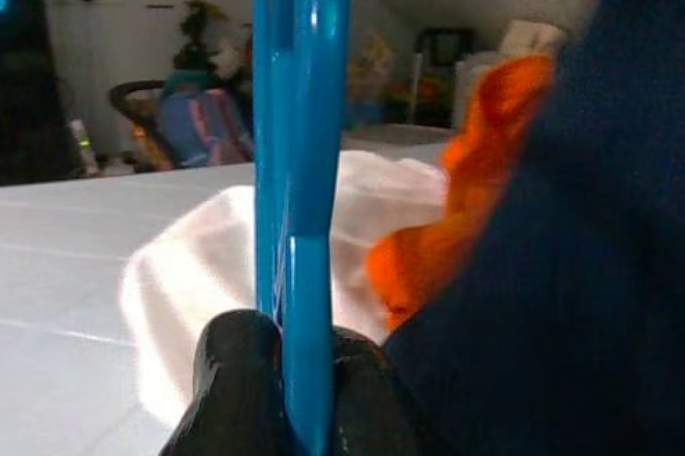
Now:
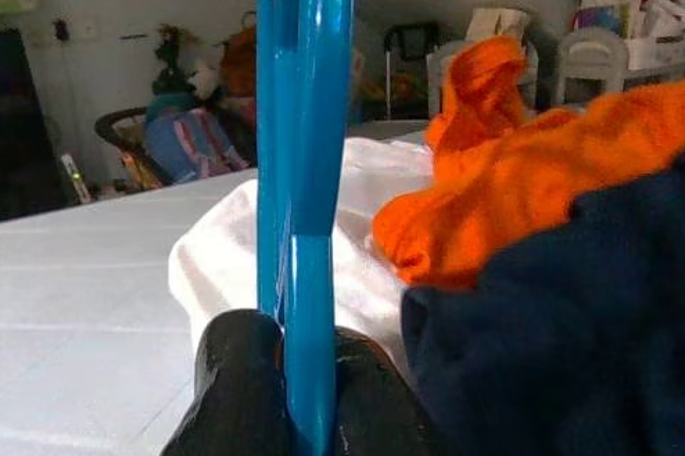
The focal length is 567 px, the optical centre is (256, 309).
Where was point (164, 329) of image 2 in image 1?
[119, 341]
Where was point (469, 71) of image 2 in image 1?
[499, 91]
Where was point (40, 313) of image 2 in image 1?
out of view
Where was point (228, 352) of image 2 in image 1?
on the gripper
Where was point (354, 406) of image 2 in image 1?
on the gripper
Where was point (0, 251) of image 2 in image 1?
out of view
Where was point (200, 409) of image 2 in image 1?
on the gripper
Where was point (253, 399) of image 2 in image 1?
on the gripper
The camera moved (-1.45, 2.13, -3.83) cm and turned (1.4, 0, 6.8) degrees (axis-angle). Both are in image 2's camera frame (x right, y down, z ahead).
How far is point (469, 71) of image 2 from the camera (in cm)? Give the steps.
In image 1: (499, 91)
Lens distortion: small
With the camera's turn undone = (499, 91) rotated by (-1.4, 0, -6.8) degrees = (470, 80)
Disparity in y = 80 - 71 = 9 px, too small to triangulate
Depth by eye ≈ 35.0 cm
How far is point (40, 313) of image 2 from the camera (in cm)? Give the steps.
In image 1: out of view, so can't triangulate
Depth by eye ≈ 40.1 cm
